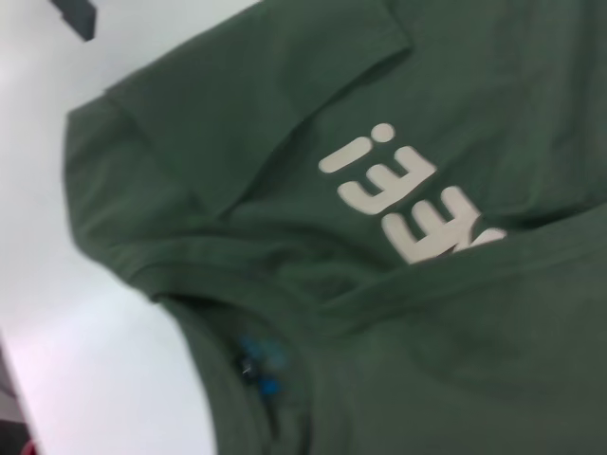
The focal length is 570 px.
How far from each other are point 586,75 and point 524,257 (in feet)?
0.414

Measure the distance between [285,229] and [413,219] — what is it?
76 millimetres

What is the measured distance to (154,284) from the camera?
32.6cm

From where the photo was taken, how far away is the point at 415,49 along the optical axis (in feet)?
1.258

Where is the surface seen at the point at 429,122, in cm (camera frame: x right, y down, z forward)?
(7.5, -6.7, 36.1)

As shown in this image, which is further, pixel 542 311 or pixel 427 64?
pixel 427 64

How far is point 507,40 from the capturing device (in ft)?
1.210

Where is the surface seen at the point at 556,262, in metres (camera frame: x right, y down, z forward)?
(0.131, 0.017, 0.306)

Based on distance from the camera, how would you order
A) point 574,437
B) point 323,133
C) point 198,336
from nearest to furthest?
1. point 574,437
2. point 198,336
3. point 323,133

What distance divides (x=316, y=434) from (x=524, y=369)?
11.1cm

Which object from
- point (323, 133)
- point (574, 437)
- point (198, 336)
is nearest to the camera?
point (574, 437)

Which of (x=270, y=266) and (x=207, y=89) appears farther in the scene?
(x=207, y=89)

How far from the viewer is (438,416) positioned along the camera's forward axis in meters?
0.286

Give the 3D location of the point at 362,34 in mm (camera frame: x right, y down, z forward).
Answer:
(37, -133, 395)

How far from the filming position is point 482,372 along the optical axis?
0.293 metres

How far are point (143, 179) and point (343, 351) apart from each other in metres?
0.178

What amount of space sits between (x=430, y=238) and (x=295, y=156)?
10.3cm

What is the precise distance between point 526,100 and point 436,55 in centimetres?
6.6

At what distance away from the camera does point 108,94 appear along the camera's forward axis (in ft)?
1.366

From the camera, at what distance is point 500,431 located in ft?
0.889

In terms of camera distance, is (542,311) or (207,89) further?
(207,89)

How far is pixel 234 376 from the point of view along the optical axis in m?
0.305

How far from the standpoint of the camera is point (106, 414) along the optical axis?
33.1cm
